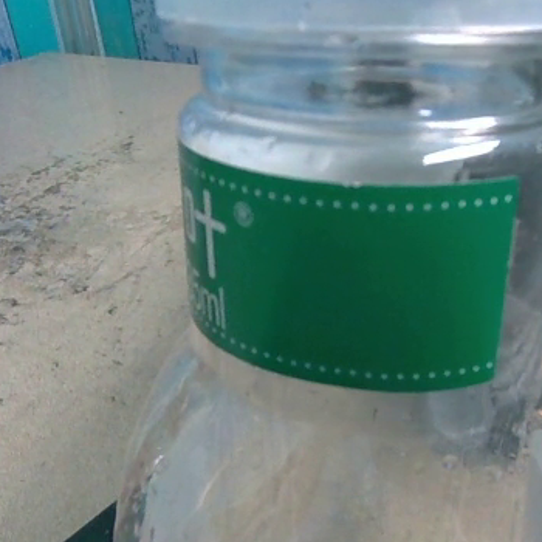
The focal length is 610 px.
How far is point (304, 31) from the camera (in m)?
0.061
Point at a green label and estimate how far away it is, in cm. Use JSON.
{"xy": [360, 285], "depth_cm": 6.2}
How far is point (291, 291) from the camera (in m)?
0.064
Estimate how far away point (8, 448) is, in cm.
19.9
